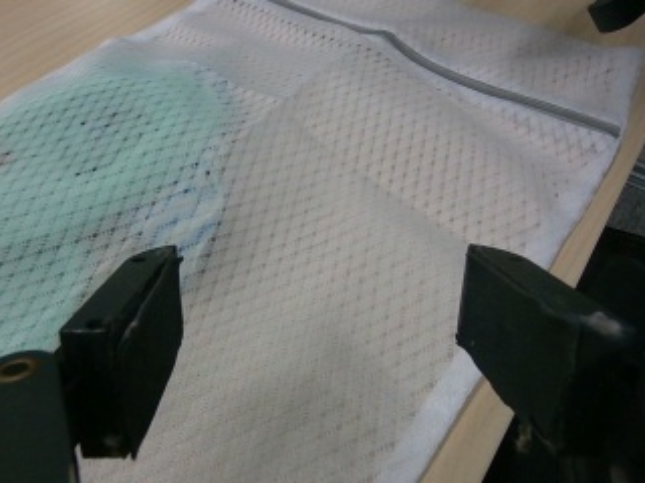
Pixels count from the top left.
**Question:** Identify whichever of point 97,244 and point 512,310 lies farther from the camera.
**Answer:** point 97,244

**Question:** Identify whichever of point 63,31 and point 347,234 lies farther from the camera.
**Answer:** point 63,31

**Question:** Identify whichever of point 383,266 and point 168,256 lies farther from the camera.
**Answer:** point 383,266

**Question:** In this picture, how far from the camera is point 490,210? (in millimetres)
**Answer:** 220mm

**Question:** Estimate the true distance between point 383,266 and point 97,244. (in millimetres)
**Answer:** 126mm

